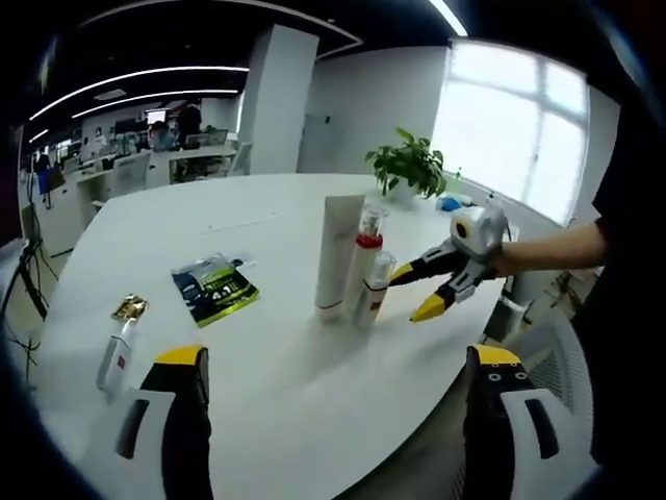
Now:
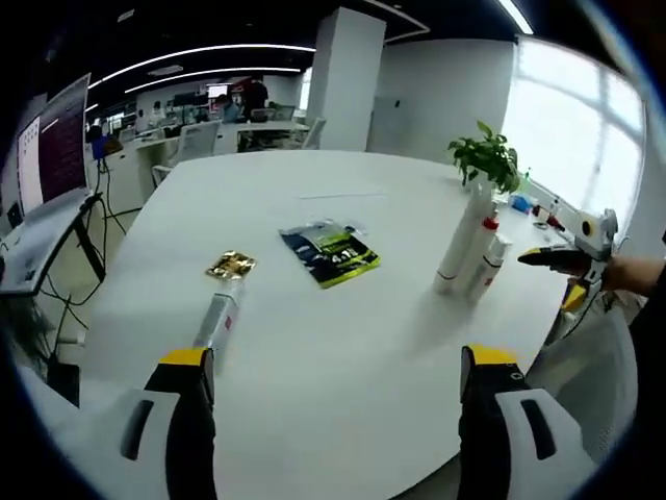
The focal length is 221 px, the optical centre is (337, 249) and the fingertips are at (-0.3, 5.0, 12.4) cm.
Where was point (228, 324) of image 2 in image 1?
[121, 364]
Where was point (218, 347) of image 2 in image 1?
[111, 385]
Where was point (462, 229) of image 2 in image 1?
[330, 254]
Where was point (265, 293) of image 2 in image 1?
[153, 333]
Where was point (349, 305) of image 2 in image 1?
[221, 343]
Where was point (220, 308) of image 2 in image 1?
[113, 349]
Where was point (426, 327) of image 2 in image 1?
[301, 361]
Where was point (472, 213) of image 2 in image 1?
[333, 234]
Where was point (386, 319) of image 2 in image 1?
[257, 355]
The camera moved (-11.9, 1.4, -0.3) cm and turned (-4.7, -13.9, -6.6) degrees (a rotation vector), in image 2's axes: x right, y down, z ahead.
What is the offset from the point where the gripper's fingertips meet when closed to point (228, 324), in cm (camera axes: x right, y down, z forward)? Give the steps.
Match in image 1: (121, 364)
Lens distortion: too large to triangulate
Estimated depth: about 22.3 cm
Right of the camera: about -12.7 cm
Down from the camera: about 8.7 cm
From the fingertips = (right, down, depth) - fingertips = (-12.7, 8.7, 22.3) - (-0.3, 5.0, 12.4) = (-12.4, 3.7, 9.9) cm
Between the fingers? no
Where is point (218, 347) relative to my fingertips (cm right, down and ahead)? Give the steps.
Match in image 1: (111, 385)
Lens distortion: too large to triangulate
Estimated depth: about 19.6 cm
Right of the camera: about -12.9 cm
Down from the camera: about 10.6 cm
From the fingertips = (right, down, depth) - fingertips = (-12.9, 10.6, 19.6) - (-0.3, 5.0, 12.4) = (-12.6, 5.6, 7.2) cm
Between the fingers? no
